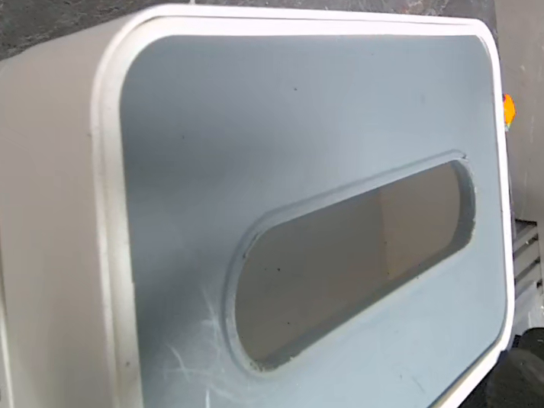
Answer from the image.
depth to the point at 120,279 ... 3.6 inches
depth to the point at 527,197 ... 28.9 inches
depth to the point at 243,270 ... 4.5 inches
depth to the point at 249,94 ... 4.3 inches
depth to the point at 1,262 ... 5.2 inches
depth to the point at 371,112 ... 5.6 inches
